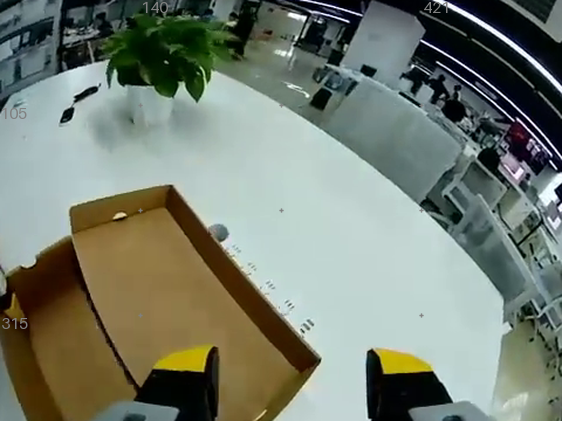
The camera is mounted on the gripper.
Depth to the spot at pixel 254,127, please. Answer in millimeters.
~719 millimeters
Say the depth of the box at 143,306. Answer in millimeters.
~213 millimeters
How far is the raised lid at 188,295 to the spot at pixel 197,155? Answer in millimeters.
~384 millimeters
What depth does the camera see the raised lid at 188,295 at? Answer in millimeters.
~249 millimeters
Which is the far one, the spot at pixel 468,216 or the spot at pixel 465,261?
the spot at pixel 468,216
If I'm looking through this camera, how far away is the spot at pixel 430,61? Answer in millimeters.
~3599 millimeters
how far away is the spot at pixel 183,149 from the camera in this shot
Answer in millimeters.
~550 millimeters
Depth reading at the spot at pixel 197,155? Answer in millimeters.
~545 millimeters
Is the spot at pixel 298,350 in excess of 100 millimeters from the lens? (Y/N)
Y
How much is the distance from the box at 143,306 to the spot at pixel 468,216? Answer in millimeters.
~1039 millimeters
